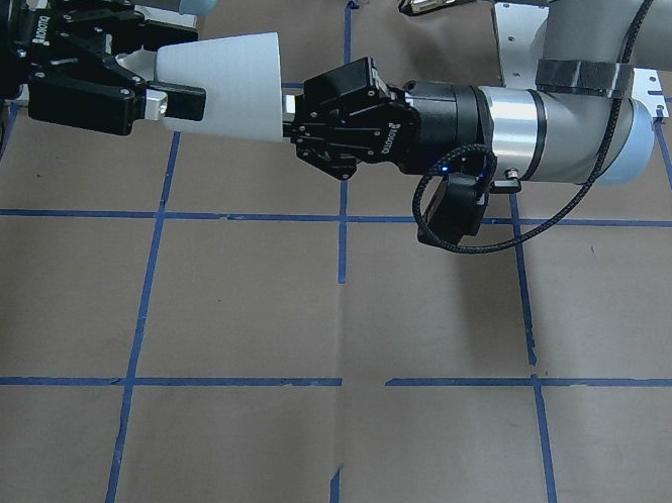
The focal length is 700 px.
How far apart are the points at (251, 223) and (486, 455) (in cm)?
43.4
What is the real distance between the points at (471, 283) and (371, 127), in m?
0.427
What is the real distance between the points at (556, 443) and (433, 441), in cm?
14.5
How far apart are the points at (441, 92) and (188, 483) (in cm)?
51.8
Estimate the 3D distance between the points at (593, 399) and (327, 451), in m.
0.327
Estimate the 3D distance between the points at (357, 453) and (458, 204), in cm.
39.9
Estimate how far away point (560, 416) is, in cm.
84.1
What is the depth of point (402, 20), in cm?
115.9
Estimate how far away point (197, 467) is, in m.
0.794
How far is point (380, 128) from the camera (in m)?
0.543
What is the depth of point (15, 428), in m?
0.805
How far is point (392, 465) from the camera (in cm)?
80.3
